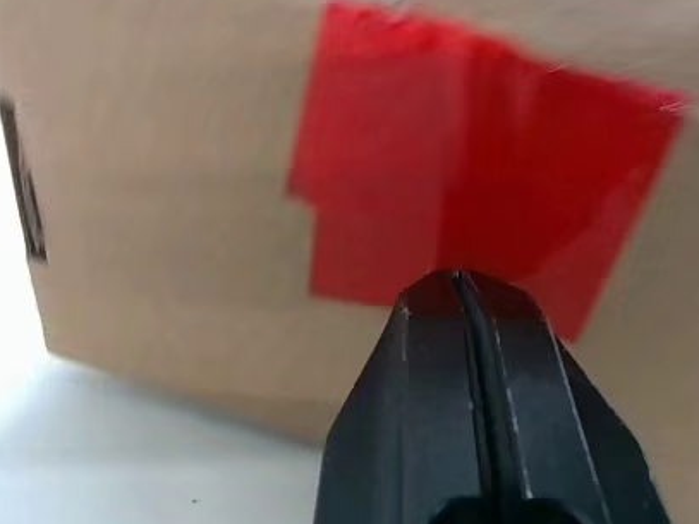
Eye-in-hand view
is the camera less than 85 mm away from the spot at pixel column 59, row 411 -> No.
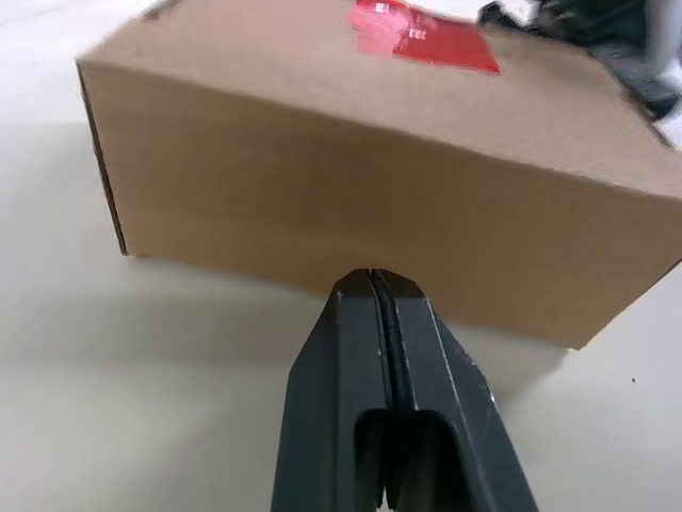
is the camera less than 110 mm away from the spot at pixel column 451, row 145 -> Yes.
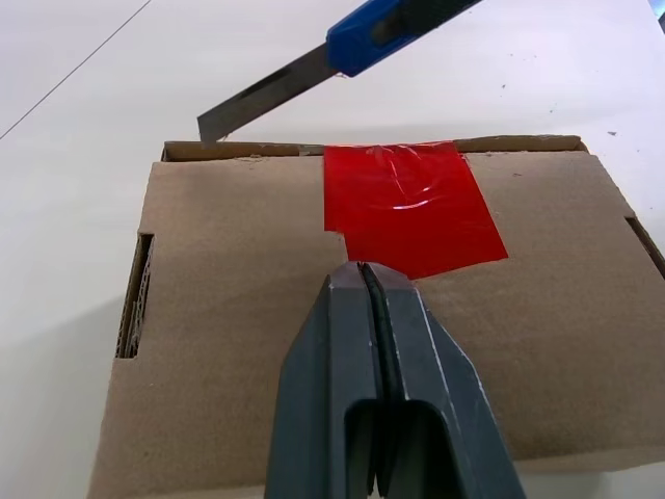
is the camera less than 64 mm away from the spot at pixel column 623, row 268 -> No.
